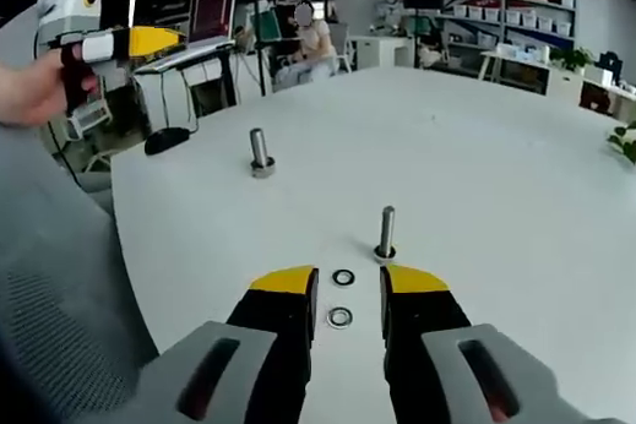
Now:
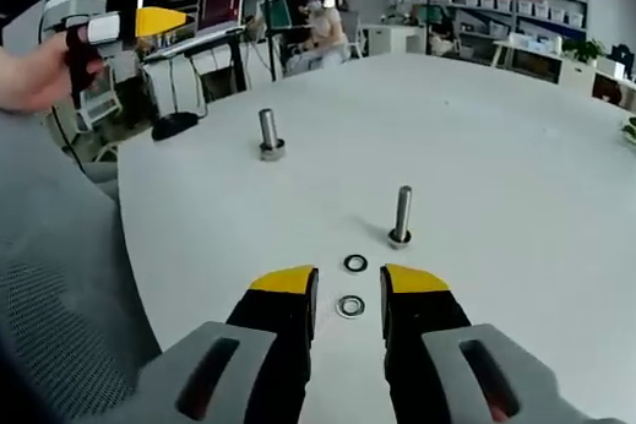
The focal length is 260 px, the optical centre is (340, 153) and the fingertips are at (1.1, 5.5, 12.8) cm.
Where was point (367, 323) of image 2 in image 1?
[356, 332]
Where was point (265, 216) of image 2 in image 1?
[257, 231]
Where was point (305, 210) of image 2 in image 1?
[295, 225]
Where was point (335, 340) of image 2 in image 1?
[329, 346]
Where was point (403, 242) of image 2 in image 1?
[388, 257]
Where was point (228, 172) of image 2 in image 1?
[220, 188]
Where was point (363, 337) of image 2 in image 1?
[354, 345]
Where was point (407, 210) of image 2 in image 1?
[391, 228]
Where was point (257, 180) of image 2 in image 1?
[249, 196]
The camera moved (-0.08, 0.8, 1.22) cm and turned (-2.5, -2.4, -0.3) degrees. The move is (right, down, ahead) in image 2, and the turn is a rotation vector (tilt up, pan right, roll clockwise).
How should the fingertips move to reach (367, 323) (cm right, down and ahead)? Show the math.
Same point in image 1: (356, 332)
Lens distortion: too large to triangulate
Estimated depth ≈ 15.0 cm
Right of the camera ≈ 1.8 cm
Down from the camera ≈ 11.7 cm
From the fingertips = (right, down, depth) - fingertips = (1.8, 11.7, 15.0) - (1.1, 5.5, 12.8) = (0.7, 6.2, 2.2) cm
Would the fingertips close on that exact spot? no
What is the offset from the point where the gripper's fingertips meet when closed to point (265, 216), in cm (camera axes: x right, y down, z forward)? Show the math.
Same point in image 1: (257, 231)
Lens distortion: small
Without the rotation = (257, 231) rotated by (2.5, 2.4, 0.3) degrees = (269, 218)
Parallax in x = 269 - 265 = 4 px, too small to triangulate
Estimated depth ≈ 24.9 cm
Right of the camera ≈ -7.6 cm
Down from the camera ≈ 6.4 cm
From the fingertips = (right, down, depth) - fingertips = (-7.6, 6.4, 24.9) - (1.1, 5.5, 12.8) = (-8.7, 0.9, 12.1) cm
Would the fingertips close on that exact spot? no
